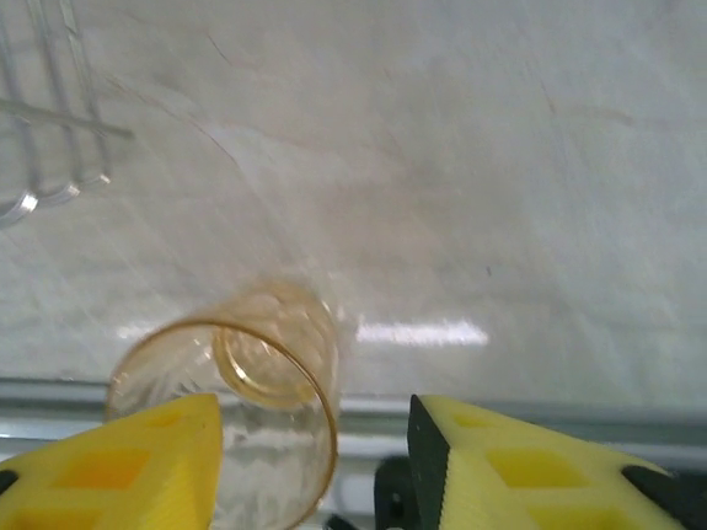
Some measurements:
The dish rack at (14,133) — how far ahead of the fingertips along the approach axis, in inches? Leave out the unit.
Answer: 6.2
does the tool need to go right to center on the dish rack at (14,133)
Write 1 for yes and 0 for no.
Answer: 0
